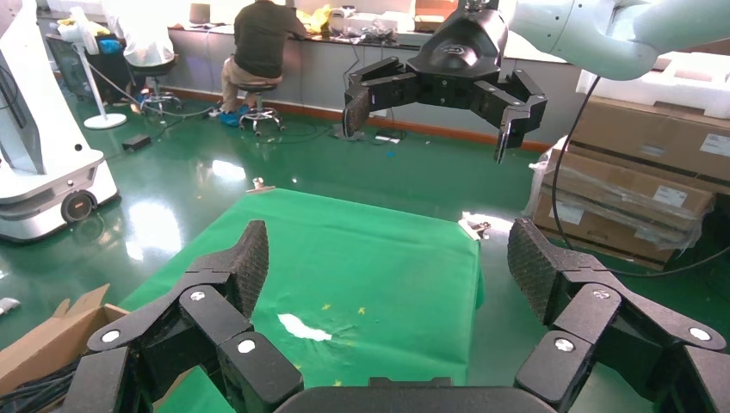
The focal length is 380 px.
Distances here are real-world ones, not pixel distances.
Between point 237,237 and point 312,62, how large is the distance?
282.1 centimetres

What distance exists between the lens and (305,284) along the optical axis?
2.253 ft

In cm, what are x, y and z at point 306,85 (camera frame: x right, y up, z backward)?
(-53.6, 114.0, -339.6)

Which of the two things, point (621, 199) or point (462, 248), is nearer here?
point (462, 248)

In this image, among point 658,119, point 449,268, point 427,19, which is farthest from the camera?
point 427,19

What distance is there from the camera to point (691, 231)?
169.0 centimetres

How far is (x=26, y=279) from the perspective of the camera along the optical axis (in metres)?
1.699

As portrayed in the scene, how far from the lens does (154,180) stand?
246.5cm

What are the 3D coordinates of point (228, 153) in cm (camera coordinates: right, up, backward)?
(-103.8, 43.5, -282.6)

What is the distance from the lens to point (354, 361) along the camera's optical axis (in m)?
0.560

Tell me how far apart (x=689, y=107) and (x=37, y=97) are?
302.6 centimetres

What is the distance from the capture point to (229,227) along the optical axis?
82.6cm

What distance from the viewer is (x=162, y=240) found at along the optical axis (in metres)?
1.967

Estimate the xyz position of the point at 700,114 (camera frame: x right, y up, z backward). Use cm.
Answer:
(143.1, 41.6, -158.9)

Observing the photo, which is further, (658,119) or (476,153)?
(476,153)

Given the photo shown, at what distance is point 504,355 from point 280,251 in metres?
1.135

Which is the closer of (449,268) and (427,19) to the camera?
(449,268)

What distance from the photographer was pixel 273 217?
85.3 cm

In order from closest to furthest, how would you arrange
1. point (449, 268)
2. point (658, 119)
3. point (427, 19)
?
point (449, 268) → point (658, 119) → point (427, 19)

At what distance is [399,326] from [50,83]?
221.0 cm

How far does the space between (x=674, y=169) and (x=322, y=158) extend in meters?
2.065

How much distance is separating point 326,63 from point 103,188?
196.2cm

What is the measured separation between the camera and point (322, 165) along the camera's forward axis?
8.936 feet
